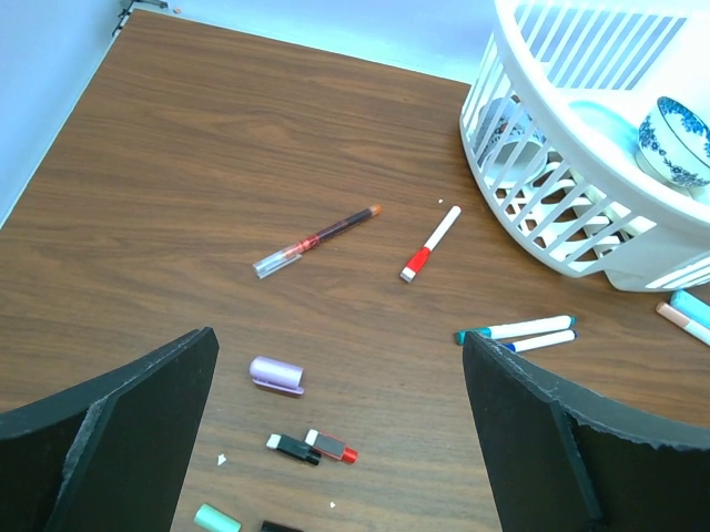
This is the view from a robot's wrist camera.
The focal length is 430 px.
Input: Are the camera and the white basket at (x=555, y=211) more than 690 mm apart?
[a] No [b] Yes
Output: [a]
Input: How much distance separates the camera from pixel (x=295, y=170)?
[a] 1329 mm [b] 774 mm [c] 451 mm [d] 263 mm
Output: [c]
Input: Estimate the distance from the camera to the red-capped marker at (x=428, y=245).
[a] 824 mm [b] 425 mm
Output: [b]
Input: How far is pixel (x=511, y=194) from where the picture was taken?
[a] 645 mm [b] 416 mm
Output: [b]
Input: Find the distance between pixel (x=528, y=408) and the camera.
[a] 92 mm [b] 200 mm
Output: [a]
